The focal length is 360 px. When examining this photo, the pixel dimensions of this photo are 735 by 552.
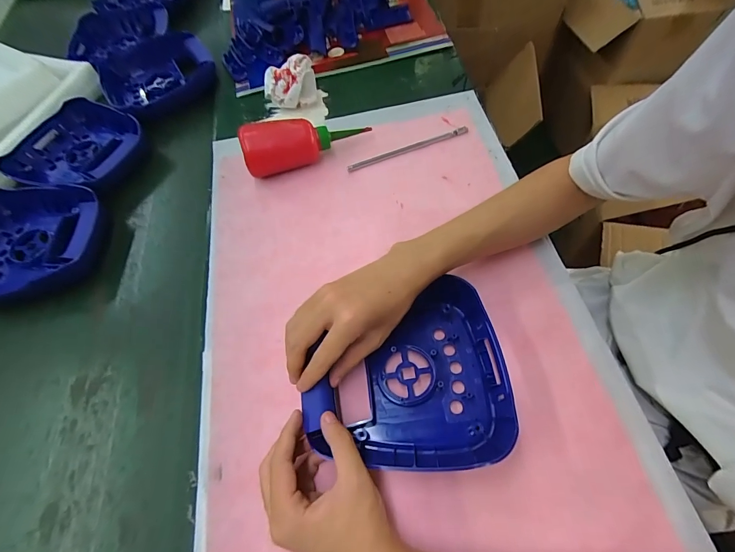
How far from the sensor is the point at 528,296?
0.379 metres

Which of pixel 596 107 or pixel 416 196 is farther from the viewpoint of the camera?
pixel 596 107

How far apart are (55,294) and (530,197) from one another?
55.6 cm

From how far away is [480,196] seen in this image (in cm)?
45.6

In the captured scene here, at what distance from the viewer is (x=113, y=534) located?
12.41 inches

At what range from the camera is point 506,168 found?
470 mm

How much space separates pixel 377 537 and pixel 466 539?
0.297 feet

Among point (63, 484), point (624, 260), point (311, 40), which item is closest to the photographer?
point (63, 484)

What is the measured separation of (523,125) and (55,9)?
4.222ft

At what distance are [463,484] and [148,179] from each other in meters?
0.582

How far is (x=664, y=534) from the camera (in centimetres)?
27.6

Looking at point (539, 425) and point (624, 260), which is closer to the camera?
point (539, 425)

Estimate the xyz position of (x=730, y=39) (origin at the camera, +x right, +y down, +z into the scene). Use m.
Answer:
(0.241, -0.157, 0.236)

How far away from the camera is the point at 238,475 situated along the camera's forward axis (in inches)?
12.63

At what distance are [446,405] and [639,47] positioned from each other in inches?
51.72

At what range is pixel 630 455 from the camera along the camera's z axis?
0.303 m

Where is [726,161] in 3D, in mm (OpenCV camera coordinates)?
(264, -84, 262)

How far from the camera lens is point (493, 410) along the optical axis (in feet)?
1.056

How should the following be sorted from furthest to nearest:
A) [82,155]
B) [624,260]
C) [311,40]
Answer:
[311,40]
[82,155]
[624,260]

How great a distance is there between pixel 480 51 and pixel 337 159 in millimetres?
925

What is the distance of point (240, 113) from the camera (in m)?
0.570

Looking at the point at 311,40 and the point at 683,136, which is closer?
the point at 683,136

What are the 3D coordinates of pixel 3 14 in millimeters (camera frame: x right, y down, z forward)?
(-898, -643, 877)
